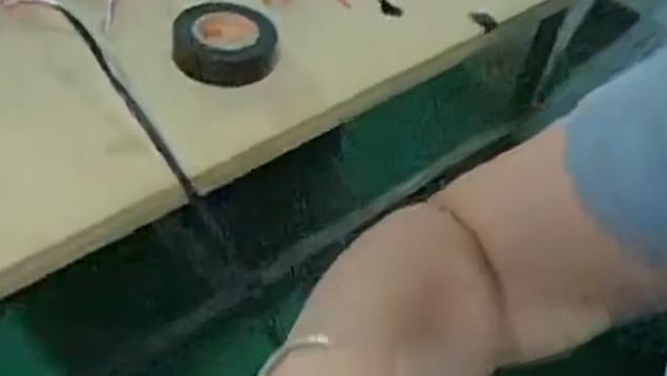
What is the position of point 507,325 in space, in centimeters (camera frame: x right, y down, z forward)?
(7.5, 6.0, 37.1)

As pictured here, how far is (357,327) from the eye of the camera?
1.178 ft

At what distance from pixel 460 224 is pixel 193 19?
0.190m

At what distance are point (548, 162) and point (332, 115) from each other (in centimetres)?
13.4

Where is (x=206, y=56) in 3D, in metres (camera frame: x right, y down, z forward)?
(-0.070, -0.072, 0.439)

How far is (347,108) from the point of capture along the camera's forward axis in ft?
1.518

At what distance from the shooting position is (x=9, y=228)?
437mm

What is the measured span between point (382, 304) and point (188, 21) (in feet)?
0.643

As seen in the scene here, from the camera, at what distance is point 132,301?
515 millimetres

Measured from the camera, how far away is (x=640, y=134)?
0.999 ft

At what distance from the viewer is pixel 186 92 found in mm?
433

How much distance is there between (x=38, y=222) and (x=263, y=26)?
0.167m

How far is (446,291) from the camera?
0.367m

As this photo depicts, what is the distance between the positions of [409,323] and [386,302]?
0.045 ft

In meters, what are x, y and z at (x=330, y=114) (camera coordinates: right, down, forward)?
(-0.002, -0.041, 0.454)

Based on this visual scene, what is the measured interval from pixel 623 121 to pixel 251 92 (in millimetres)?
198

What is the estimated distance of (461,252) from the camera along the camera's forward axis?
1.214 ft

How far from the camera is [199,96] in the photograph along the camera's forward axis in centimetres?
43.3
